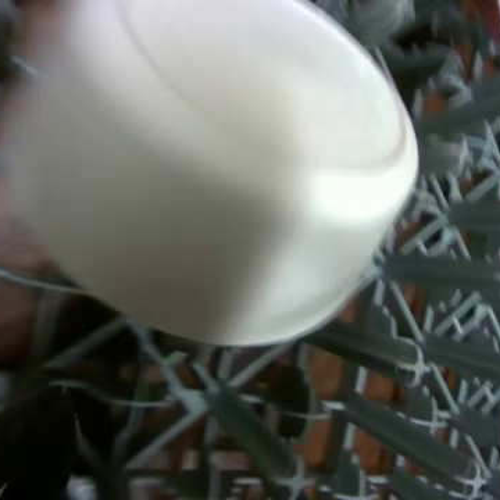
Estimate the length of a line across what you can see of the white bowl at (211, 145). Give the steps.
True span ≈ 9.2 cm
Edges: (38, 60), (377, 245)
Span in the image = √((377 − 38)² + (245 − 60)²) = 386 px
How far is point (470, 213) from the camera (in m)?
0.23
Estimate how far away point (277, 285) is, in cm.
10.6
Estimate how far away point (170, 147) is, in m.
0.09
